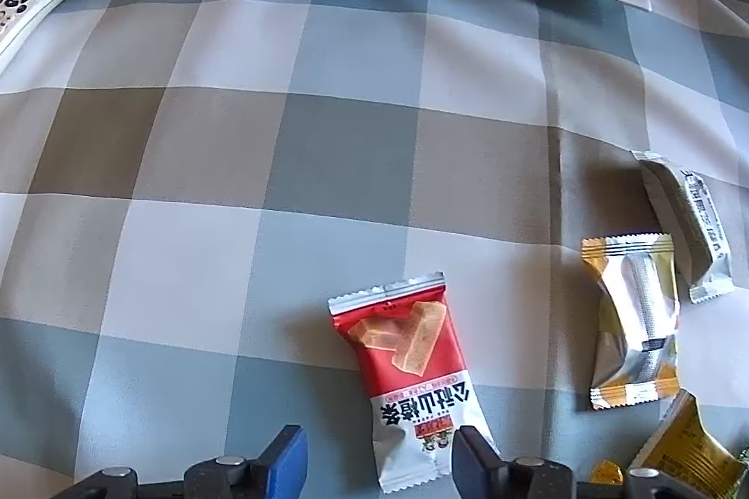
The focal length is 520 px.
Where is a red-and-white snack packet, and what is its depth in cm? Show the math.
Position in the image: (398, 329)
Endpoints: (384, 286), (440, 475)
Apparent size = √((440 - 384)² + (475 - 286)²) = 197 px
Physical size ≈ 7.7 cm
Distance = focal length · physical size / apparent size = 520 · 7.7 / 197 = 20.3 cm
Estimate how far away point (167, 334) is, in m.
0.202
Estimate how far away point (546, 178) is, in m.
0.229
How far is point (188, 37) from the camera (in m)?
0.234
